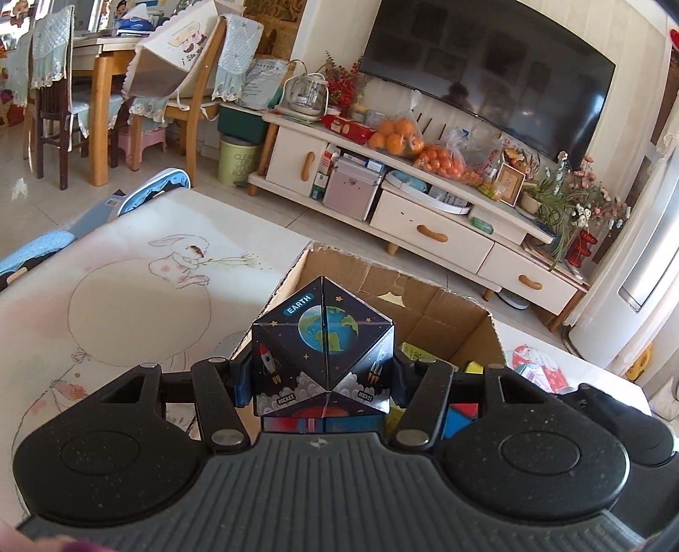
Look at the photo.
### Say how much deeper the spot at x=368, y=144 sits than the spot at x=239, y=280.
around 78.4 cm

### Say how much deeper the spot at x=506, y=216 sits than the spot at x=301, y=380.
around 99.8 cm

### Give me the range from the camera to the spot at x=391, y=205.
around 124.0 cm

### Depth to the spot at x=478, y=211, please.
around 116.9 cm

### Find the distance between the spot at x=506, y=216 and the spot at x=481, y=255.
around 19.5 cm

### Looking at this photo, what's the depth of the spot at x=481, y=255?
around 119.9 cm

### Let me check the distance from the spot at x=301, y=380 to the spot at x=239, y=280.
around 29.9 cm

